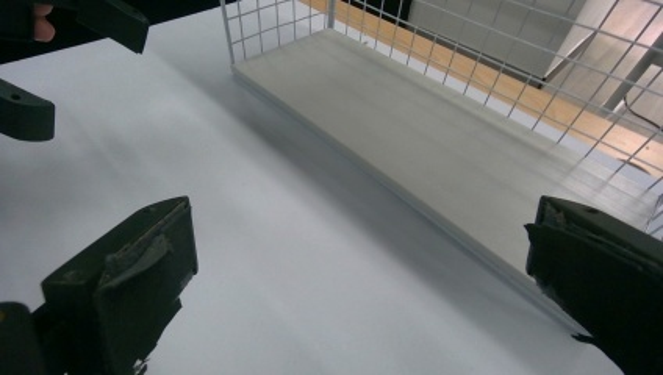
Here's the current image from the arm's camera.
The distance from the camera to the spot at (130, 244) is 0.063 m.
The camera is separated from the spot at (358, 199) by 0.280 m.
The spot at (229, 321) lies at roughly 0.212 m from the camera.
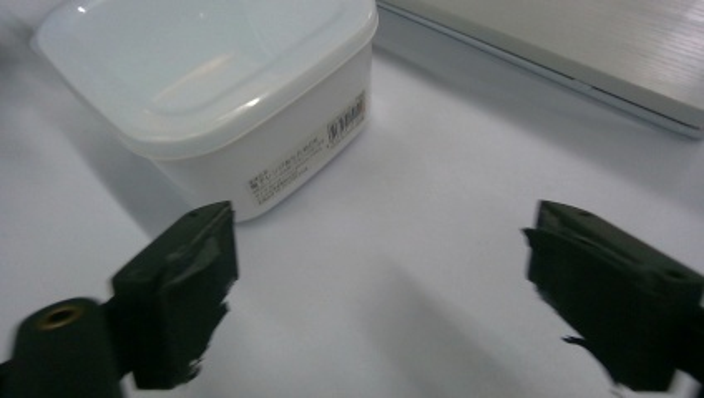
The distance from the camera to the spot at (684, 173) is 0.166 m.
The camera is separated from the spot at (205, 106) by 0.120 m.
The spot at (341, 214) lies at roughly 0.169 m from the camera.
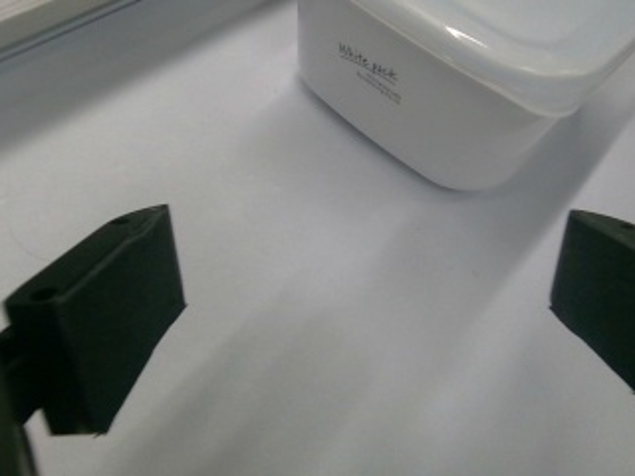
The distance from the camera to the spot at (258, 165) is 0.167 m.
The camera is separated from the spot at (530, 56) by 0.108 m.
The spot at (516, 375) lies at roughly 0.132 m from the camera.
